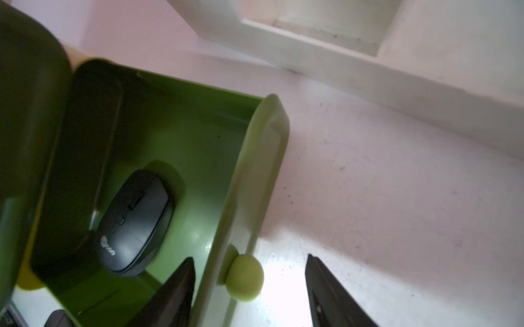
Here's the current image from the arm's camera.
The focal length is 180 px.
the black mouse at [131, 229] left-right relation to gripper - Left.
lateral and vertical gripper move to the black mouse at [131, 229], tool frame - Left 11 cm; down 4 cm.
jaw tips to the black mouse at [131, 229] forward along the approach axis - 6 cm.
